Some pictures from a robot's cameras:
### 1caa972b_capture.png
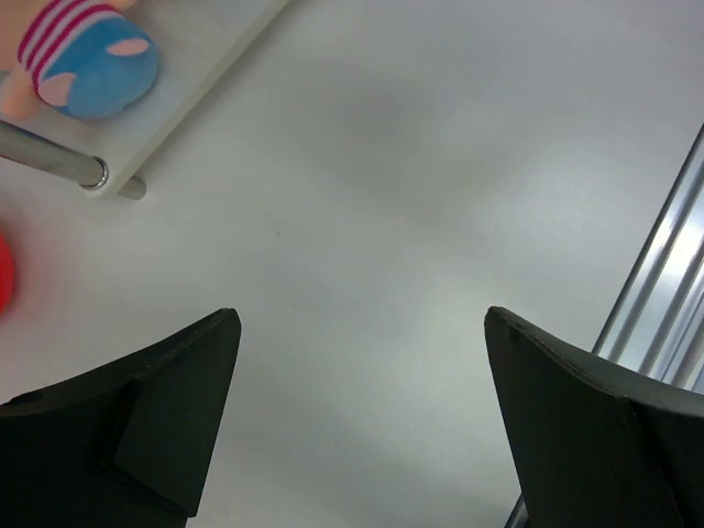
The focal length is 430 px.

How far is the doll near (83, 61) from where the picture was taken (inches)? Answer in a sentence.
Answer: The camera sees the doll near (83, 61) at a depth of 12.3 inches.
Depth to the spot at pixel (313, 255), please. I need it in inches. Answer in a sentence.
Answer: The z-distance from the camera to the spot at pixel (313, 255) is 16.8 inches.
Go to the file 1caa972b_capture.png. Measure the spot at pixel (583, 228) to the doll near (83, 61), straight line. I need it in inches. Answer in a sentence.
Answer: The direct distance between the spot at pixel (583, 228) and the doll near (83, 61) works out to 17.5 inches.
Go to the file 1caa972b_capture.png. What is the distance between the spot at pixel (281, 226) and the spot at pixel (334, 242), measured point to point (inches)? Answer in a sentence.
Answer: The spot at pixel (334, 242) lies at a distance from the spot at pixel (281, 226) of about 2.2 inches.
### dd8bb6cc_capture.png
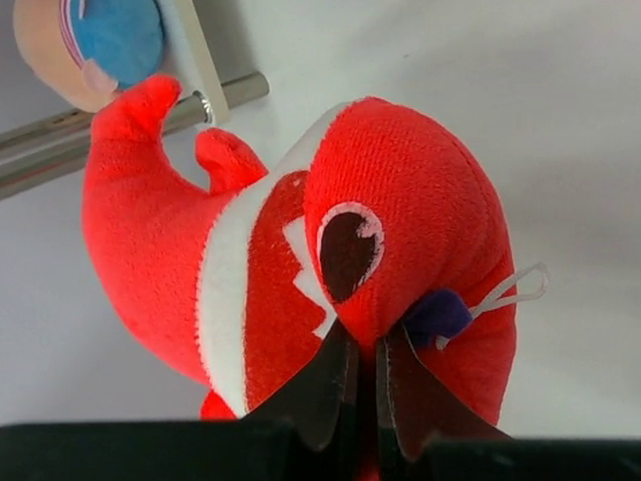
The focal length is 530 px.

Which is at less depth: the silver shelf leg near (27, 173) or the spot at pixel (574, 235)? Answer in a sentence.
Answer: Out of the silver shelf leg near (27, 173) and the spot at pixel (574, 235), closest to the camera is the spot at pixel (574, 235).
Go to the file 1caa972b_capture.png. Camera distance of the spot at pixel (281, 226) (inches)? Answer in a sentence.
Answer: The camera sees the spot at pixel (281, 226) at a depth of 17.0 inches.
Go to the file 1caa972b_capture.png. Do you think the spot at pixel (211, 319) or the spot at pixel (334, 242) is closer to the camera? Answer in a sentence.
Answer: Of the spot at pixel (211, 319) and the spot at pixel (334, 242), nearest the camera position is the spot at pixel (211, 319).
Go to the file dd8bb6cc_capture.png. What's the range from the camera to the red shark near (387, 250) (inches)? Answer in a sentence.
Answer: From the lens, the red shark near (387, 250) is about 4.8 inches away.
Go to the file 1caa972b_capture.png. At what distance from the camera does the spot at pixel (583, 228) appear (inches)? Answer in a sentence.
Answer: As far as I can tell, the spot at pixel (583, 228) is 16.1 inches from the camera.
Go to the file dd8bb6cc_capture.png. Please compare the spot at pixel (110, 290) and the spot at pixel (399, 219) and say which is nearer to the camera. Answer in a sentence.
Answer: Depth-wise, of the spot at pixel (110, 290) and the spot at pixel (399, 219), the nearer is the spot at pixel (399, 219).
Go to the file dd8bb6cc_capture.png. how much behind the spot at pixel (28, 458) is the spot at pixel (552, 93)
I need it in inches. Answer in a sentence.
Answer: Depth-wise, the spot at pixel (552, 93) exceeds the spot at pixel (28, 458) by 9.4 inches.
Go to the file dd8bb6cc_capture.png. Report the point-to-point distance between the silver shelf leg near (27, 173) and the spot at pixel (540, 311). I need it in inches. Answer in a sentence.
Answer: The 3D distance between the silver shelf leg near (27, 173) and the spot at pixel (540, 311) comes to 15.5 inches.
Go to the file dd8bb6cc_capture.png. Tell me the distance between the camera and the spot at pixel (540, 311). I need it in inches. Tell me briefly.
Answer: The depth of the spot at pixel (540, 311) is 13.7 inches.
